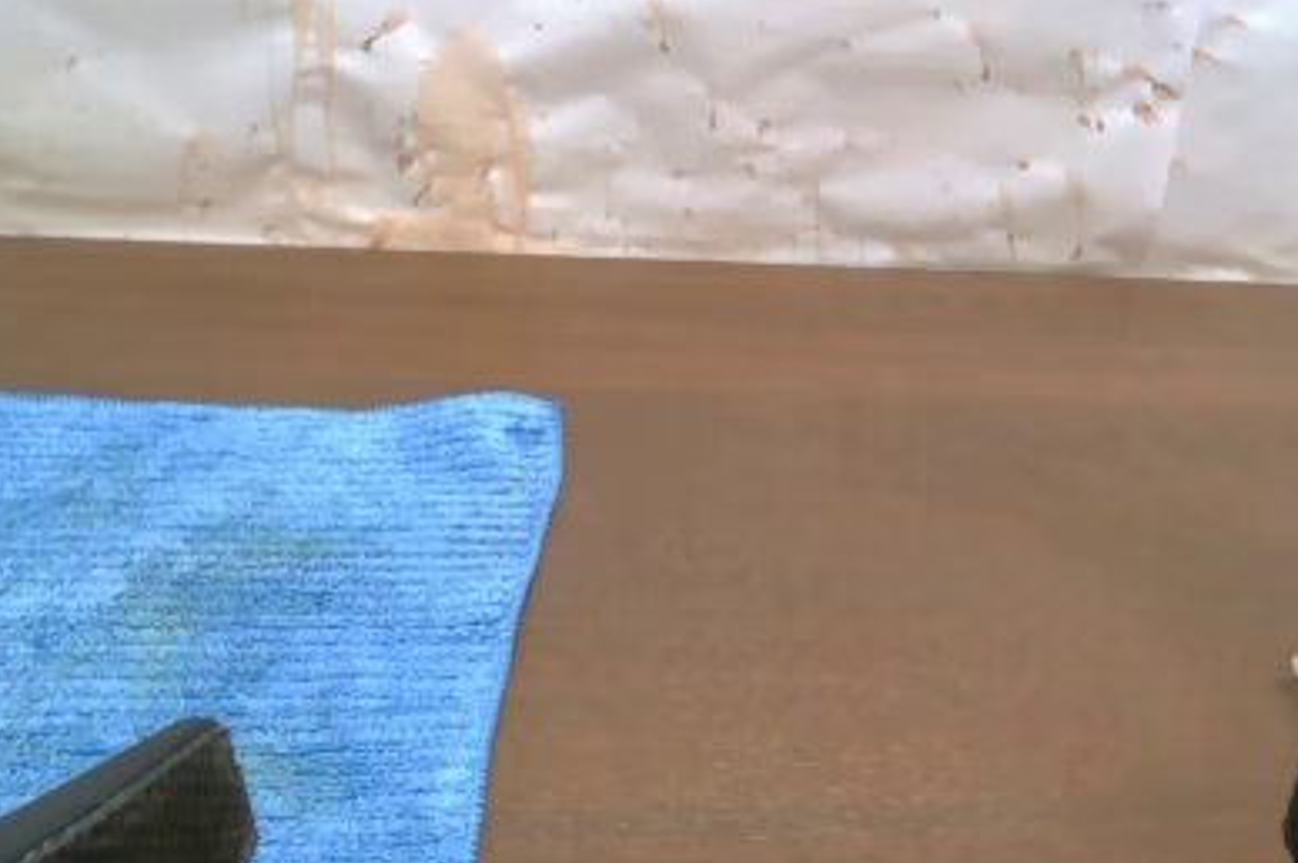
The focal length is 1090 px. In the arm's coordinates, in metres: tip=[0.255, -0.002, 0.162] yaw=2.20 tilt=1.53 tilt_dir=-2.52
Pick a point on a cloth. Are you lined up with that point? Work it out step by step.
Cloth: at (18, 577)
Going straight down, the gripper lands: below the image
Offset right in the image ≈ -0.241 m
Offset up in the image ≈ 0.198 m
Image right, in the arm's axes = (cos(yaw), sin(yaw)) = (cos(2.20), sin(2.20)) = (-0.589, 0.808)
Image up, in the arm's axes = (-sin(yaw), cos(yaw)) = (-0.808, -0.589)
Move = offset right × image right + offset up × image up = -0.241 × (-0.589, 0.808) + 0.198 × (-0.808, -0.589) = (-0.018, -0.311) m
New position = tip + move = (0.255, -0.002) + (-0.018, -0.311) = (0.237, -0.313) m
Distance to move = √((-0.018)² + (-0.311)²) = 0.312 m
Lined up (within 0.02 m)? 0.312 ≥ 0.02, so no
